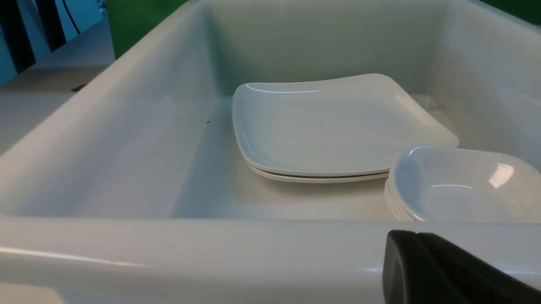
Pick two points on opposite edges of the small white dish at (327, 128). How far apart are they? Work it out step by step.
Physical size ≈ 23.9 cm
Edges: (235, 134), (434, 119)
Size in the image = √((434 − 235)² + (134 − 119)²) = 200 px
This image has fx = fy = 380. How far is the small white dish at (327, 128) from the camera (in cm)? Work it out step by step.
Distance from the camera = focal length × physical size ÷ size in the image = 380 × 23.9 ÷ 200 = 45.4 cm
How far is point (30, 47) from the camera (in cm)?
89.0
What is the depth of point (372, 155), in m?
0.425
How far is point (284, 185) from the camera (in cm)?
40.3
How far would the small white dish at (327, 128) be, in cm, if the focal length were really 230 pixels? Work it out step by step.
Distance from the camera = focal length × physical size ÷ size in the image = 230 × 23.9 ÷ 200 = 27.5 cm
